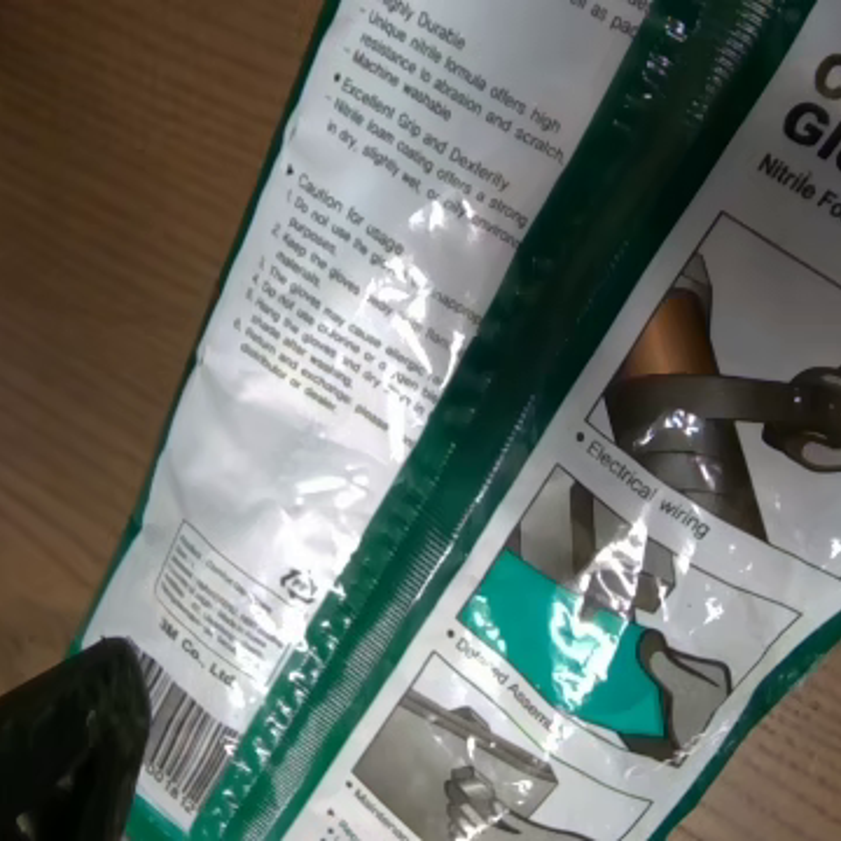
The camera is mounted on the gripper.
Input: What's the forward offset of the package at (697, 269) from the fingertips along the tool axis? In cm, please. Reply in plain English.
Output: Roughly 4.0 cm ahead of the tips.
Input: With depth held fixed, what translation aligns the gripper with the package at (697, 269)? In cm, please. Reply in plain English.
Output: Roughly 2.8 cm right and 4.4 cm up.
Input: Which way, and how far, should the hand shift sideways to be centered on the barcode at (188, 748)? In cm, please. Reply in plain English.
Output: My estimate is 7.8 cm left.
